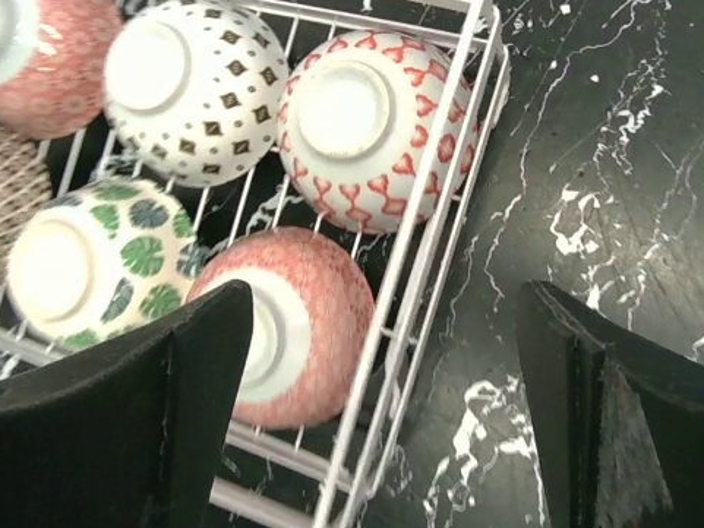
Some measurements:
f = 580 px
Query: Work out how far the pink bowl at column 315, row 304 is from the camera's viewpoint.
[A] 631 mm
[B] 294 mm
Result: B
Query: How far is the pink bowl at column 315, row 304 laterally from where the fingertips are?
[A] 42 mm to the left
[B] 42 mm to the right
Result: A
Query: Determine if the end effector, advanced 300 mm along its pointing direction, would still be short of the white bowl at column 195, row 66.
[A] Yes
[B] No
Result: B
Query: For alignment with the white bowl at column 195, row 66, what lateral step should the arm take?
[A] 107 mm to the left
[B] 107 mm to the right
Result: A
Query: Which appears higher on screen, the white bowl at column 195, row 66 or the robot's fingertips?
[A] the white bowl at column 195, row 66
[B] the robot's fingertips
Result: A
